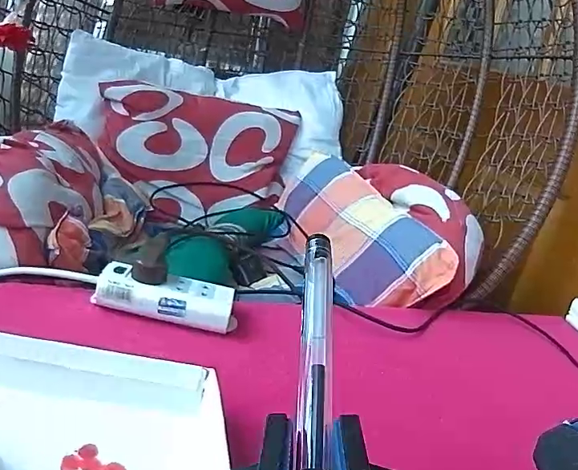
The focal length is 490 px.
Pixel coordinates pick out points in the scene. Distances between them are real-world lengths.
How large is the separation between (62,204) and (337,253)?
14.02 inches

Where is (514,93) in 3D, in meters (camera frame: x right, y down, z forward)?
(0.375, -0.253, 0.756)

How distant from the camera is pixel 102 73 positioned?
834 mm

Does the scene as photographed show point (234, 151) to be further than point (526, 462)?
Yes

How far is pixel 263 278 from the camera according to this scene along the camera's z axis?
0.651 meters

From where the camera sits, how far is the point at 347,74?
102.6 centimetres

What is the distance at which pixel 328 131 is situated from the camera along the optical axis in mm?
967

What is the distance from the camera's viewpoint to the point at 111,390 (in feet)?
1.009

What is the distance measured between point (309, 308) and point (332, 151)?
843mm

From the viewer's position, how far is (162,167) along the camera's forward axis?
2.653ft

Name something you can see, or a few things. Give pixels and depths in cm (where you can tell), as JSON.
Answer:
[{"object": "white power strip", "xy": [161, 298], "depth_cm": 41.4}, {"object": "white tray", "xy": [34, 350], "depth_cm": 29.2}, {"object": "clear pen", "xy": [315, 350]}]

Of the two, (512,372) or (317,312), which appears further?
(512,372)

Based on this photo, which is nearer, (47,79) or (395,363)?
(395,363)

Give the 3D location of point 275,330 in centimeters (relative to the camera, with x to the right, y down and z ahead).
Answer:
(-1.3, 8.9, 46.1)

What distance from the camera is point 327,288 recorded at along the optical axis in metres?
0.153

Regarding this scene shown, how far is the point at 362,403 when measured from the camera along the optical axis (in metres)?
0.385

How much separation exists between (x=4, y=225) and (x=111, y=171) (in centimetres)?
35.1

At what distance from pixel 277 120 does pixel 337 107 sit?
0.461 feet
